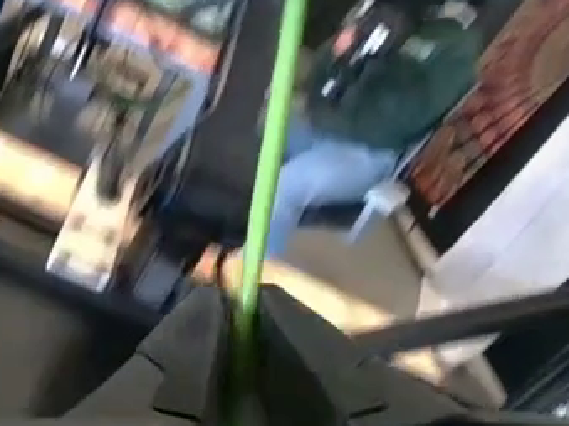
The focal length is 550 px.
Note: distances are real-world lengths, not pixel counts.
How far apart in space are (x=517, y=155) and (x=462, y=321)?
2688 mm

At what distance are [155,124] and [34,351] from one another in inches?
80.66

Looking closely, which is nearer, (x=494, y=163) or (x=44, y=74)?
(x=44, y=74)

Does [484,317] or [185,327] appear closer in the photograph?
[185,327]

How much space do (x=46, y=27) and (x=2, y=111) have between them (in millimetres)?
577

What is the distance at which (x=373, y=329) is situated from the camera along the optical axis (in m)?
0.471

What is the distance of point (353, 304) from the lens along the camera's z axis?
0.650m

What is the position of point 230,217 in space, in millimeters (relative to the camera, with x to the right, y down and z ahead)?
(-39, 3, 382)

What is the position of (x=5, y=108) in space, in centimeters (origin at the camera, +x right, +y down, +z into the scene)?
(-103.6, -39.3, 189.0)

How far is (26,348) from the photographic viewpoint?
0.343 metres

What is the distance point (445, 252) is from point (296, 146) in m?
1.656

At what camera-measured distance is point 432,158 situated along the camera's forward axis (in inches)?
137.39

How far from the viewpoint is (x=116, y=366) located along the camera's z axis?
0.376 metres

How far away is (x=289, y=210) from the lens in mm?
1744

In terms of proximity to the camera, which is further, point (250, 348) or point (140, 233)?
point (140, 233)

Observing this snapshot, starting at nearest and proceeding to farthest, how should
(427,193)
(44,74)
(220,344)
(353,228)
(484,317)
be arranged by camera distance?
1. (220,344)
2. (484,317)
3. (353,228)
4. (44,74)
5. (427,193)

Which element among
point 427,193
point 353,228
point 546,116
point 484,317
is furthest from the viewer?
point 427,193

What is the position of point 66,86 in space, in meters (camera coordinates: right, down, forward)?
(-0.952, -0.555, 2.260)

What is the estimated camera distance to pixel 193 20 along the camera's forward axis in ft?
4.575

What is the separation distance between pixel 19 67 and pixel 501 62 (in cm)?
258.0

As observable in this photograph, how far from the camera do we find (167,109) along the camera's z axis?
230.3cm

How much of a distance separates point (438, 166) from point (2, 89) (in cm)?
245.9

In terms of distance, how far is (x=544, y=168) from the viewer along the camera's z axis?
9.019 ft
